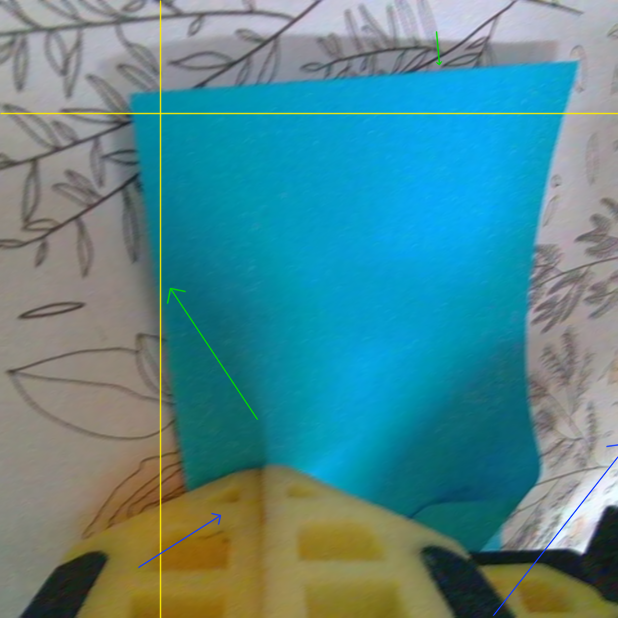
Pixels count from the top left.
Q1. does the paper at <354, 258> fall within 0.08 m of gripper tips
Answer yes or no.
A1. Yes.

